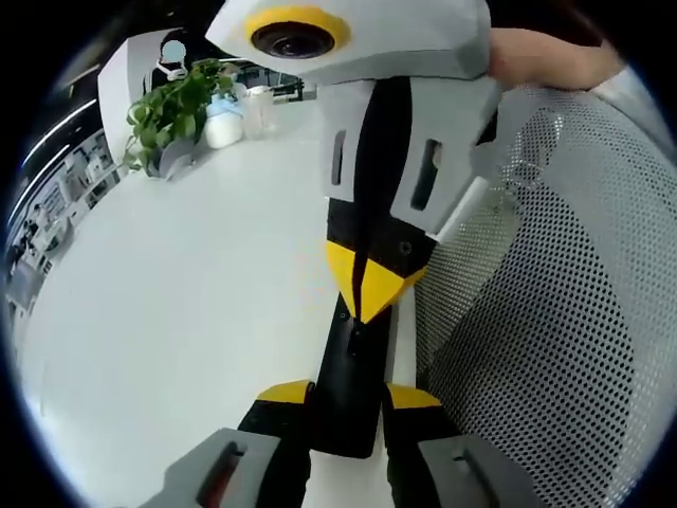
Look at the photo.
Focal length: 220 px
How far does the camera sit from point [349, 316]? 152 mm
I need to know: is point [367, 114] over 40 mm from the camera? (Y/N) Y
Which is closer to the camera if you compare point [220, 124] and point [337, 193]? Point [337, 193]
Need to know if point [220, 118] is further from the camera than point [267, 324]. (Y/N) Y
